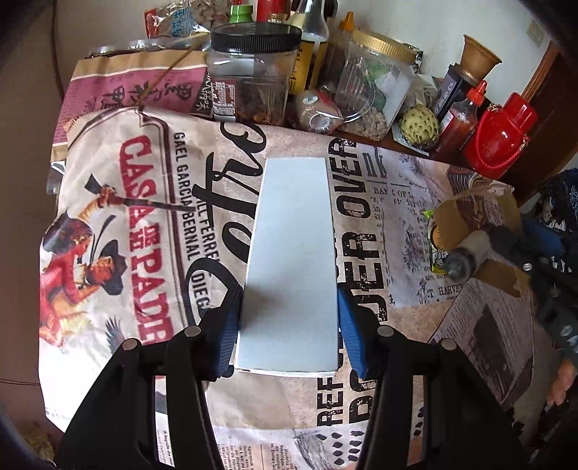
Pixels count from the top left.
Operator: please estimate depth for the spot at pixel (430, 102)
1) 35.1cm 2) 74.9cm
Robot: 1) 35.1cm
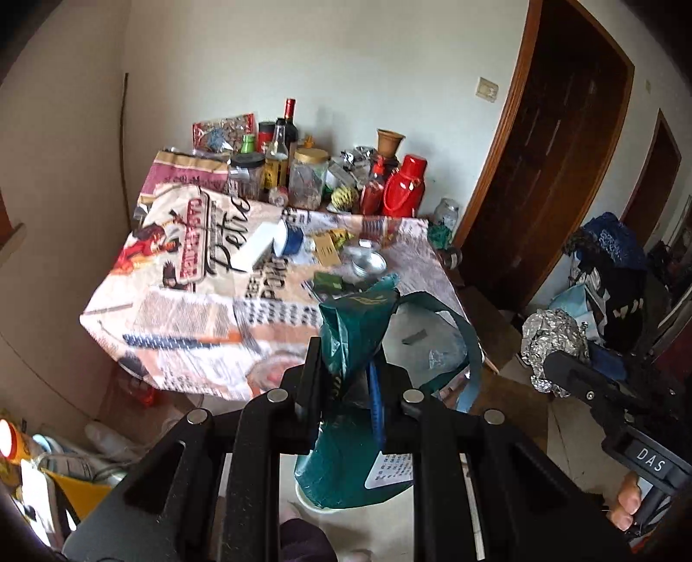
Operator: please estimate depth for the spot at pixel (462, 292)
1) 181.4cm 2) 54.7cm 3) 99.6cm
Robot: 3) 99.6cm
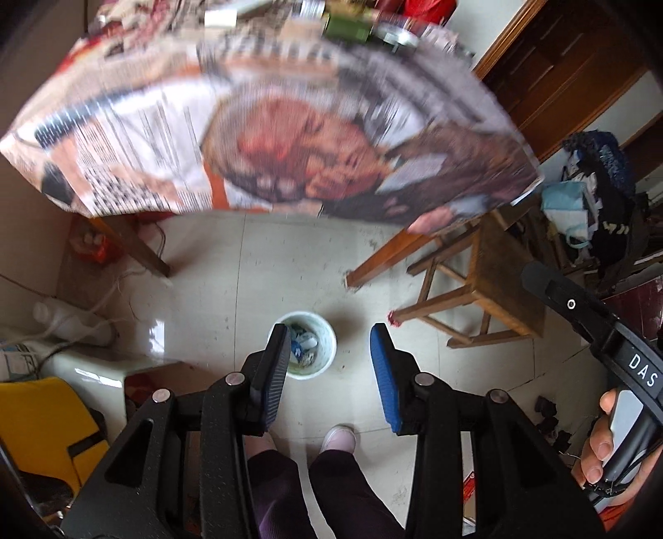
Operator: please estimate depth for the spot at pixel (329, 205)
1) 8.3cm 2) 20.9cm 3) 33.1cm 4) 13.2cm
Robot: 3) 33.1cm
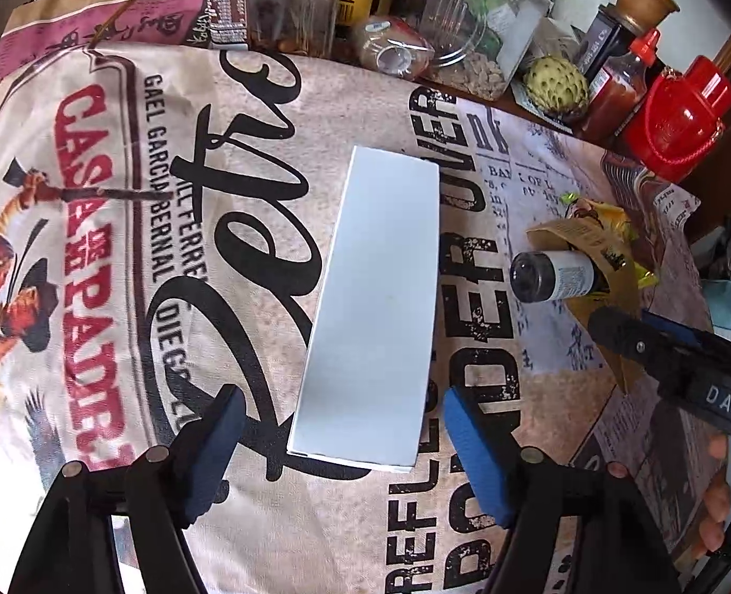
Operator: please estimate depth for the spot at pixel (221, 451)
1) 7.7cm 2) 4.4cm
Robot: 1) 7.7cm
